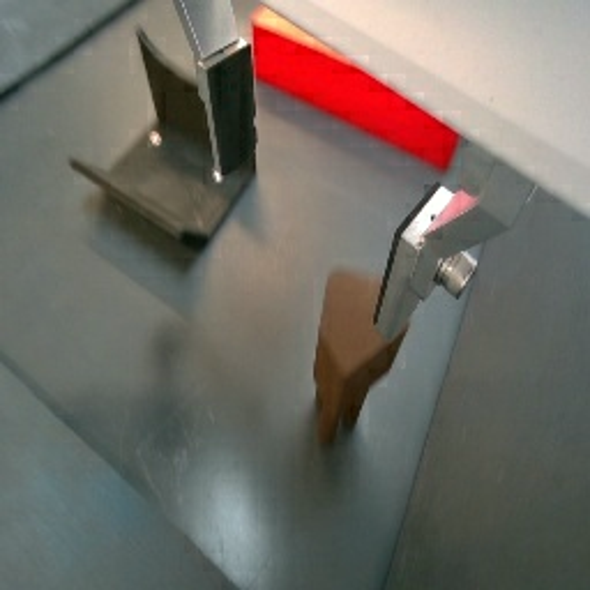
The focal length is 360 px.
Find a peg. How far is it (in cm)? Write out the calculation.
Location: (349, 97)
Edges: (254, 38), (452, 152)
Size in the image = √((452 - 254)² + (152 - 38)²) = 228 px
Actual size ≈ 22.5 cm
Distance from the camera = focal length × actual size / size in the image = 360 × 22.5 / 228 = 35.5 cm
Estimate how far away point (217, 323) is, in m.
0.279
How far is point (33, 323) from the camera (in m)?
0.277
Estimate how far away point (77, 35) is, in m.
0.441
